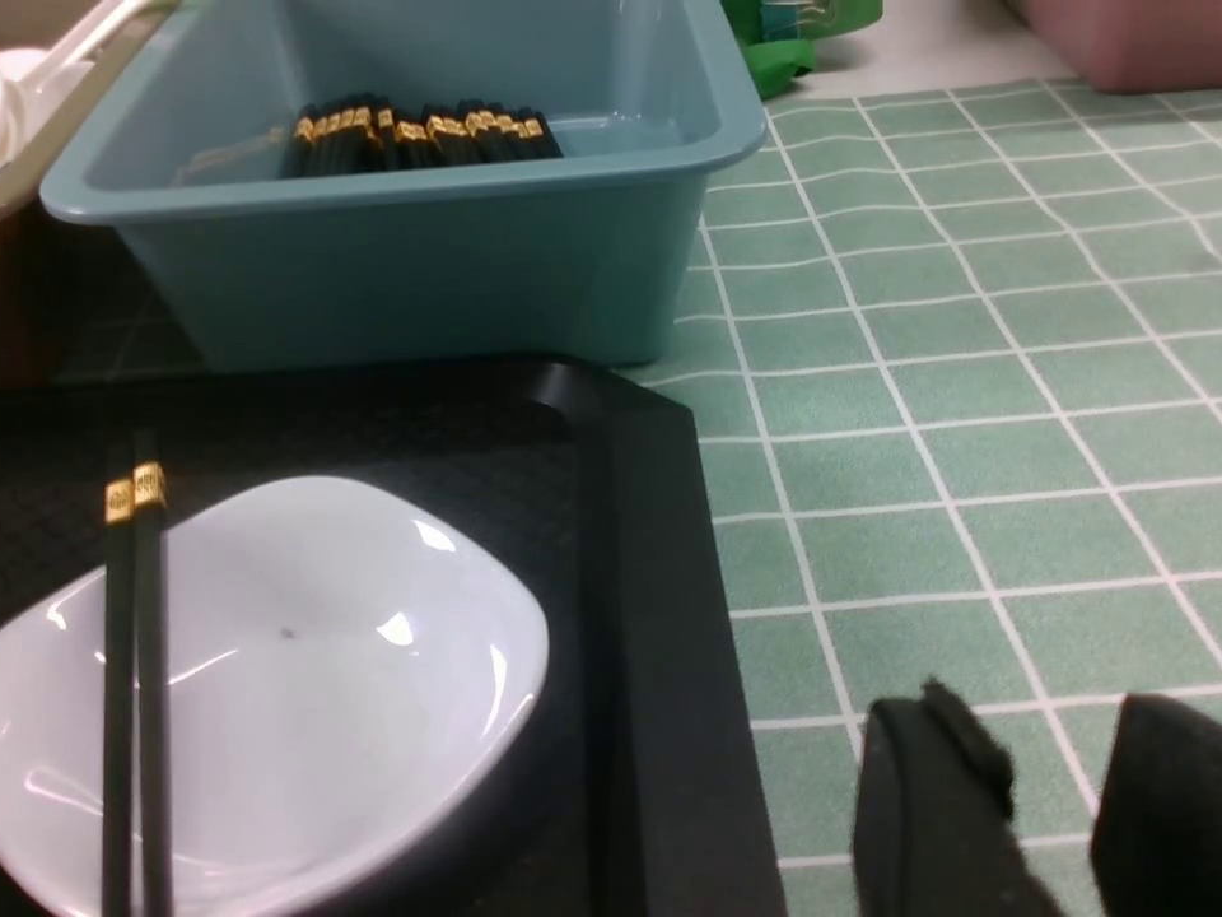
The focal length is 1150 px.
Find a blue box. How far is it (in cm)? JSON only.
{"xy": [420, 268], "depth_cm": 38.4}
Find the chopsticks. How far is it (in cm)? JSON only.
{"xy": [152, 665], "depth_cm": 30.0}
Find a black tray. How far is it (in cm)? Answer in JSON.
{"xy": [647, 573], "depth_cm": 29.2}
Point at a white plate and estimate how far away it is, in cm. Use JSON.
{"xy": [330, 662], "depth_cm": 30.9}
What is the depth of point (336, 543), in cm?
31.8
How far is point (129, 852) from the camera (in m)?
0.252
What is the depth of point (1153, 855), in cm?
9.4
